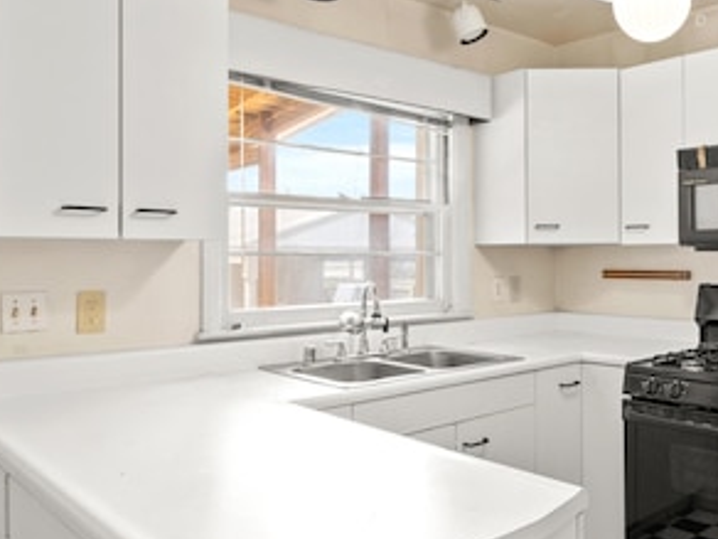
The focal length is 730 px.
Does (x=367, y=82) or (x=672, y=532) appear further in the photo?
(x=367, y=82)

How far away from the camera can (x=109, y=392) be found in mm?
2191

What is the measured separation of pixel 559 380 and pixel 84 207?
170cm

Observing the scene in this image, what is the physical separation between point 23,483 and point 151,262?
3.59ft

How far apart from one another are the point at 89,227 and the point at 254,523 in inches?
46.8

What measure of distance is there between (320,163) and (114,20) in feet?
3.45

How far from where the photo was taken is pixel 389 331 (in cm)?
289

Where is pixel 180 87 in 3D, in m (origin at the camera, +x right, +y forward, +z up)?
(-0.48, 2.15, 0.51)

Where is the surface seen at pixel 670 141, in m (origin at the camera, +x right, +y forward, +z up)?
(1.27, 2.81, 0.52)

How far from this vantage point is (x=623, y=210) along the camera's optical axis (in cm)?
298

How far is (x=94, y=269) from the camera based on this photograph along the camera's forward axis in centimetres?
235

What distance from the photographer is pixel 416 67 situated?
2.99 meters

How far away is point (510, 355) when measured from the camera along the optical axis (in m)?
2.77

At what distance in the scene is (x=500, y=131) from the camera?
320 cm

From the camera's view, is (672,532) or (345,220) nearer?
(672,532)

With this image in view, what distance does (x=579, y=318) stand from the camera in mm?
3480

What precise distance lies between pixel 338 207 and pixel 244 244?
16.3 inches

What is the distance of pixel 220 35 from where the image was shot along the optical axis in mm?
2215

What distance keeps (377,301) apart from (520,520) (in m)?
1.95

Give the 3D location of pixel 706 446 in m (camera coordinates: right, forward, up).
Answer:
(1.10, 2.17, -0.56)

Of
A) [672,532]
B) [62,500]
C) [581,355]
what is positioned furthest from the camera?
[581,355]

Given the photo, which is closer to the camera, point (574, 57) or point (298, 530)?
point (298, 530)

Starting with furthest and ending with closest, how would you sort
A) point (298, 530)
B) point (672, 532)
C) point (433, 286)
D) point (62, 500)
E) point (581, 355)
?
point (433, 286) → point (581, 355) → point (672, 532) → point (62, 500) → point (298, 530)
